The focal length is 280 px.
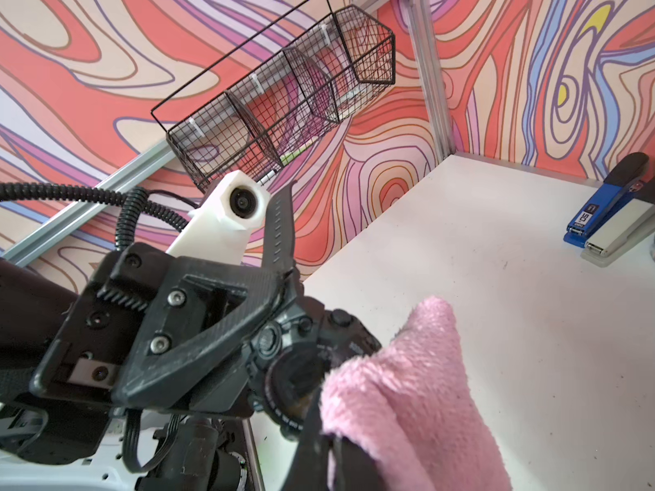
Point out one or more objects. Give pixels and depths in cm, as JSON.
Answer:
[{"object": "watch", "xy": [299, 379], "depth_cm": 10.8}]

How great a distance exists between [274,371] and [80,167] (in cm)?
54.2

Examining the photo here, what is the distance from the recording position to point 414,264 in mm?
543

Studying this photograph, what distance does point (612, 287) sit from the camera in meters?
0.356

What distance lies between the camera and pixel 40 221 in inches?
18.50

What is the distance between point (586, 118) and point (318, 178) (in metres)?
0.503

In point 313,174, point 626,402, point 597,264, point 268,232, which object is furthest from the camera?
point 313,174

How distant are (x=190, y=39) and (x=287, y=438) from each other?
552 mm

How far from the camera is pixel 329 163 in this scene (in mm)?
645

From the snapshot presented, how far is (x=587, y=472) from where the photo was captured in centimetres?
26.5

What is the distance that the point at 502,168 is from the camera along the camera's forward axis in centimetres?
59.8

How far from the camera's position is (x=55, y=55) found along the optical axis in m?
0.403

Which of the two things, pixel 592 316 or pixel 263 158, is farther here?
pixel 263 158

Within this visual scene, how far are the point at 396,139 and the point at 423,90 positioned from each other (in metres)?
0.125

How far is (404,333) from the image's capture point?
0.101m

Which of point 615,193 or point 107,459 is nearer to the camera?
point 107,459

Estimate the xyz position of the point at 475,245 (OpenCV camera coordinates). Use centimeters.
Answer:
(27.9, 0.0, 50.3)

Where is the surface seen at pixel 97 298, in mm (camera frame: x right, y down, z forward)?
(-117, 25, 145)
